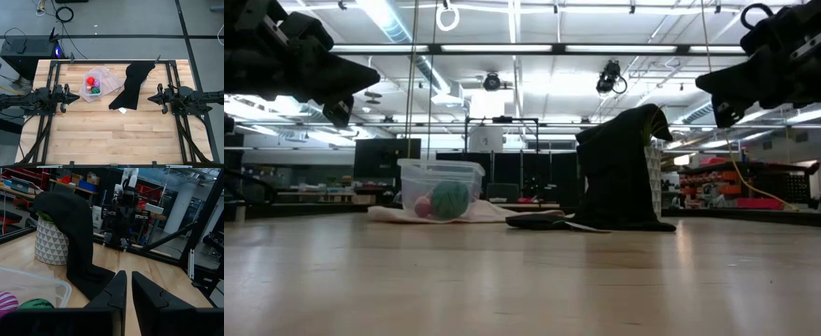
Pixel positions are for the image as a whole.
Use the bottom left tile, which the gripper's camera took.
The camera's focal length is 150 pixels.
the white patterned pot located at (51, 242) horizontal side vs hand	Left.
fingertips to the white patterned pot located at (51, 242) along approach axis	0.32 m.
